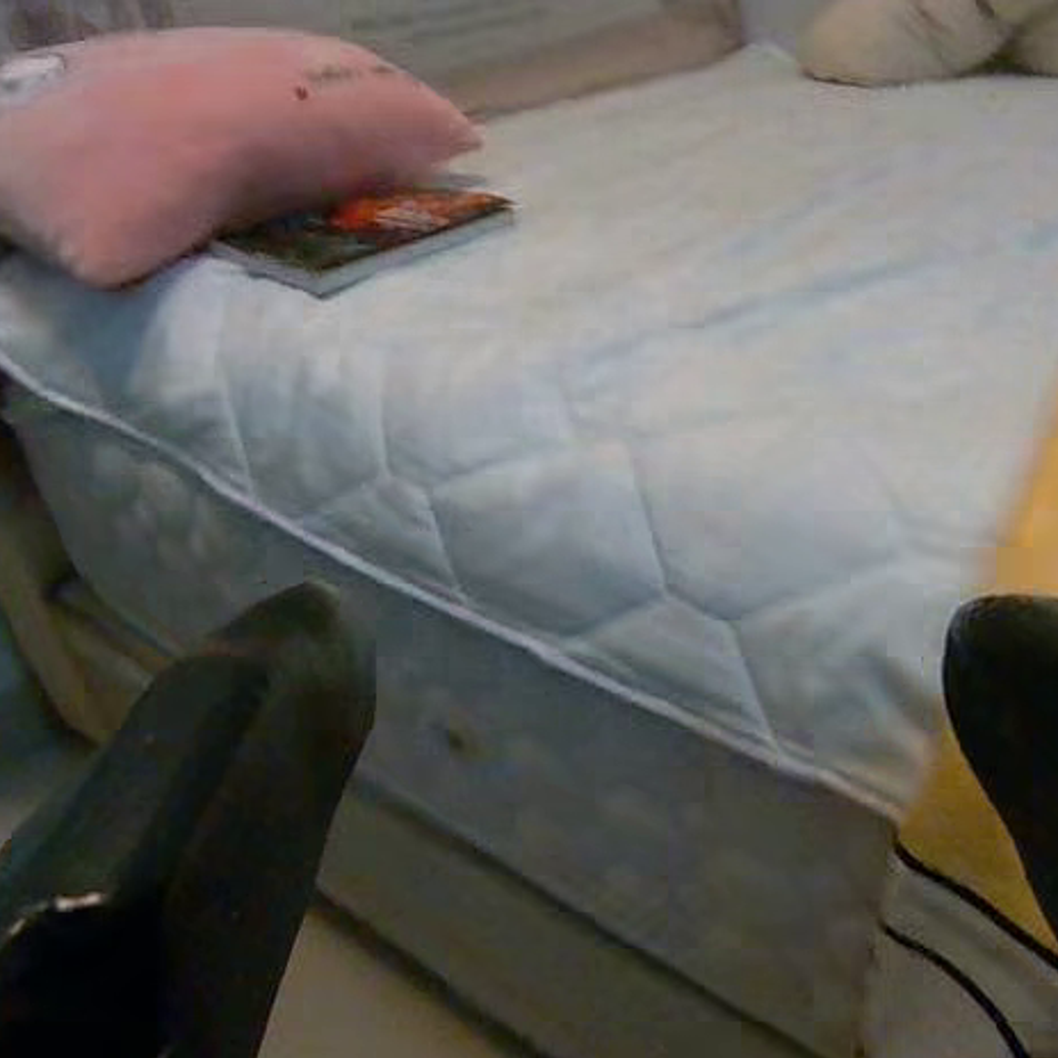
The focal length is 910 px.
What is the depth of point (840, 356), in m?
0.460
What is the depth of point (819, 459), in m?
0.393
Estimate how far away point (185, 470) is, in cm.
55.9
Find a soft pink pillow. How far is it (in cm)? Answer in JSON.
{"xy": [110, 149], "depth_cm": 59.9}
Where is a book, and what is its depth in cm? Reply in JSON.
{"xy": [324, 251], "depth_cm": 61.1}
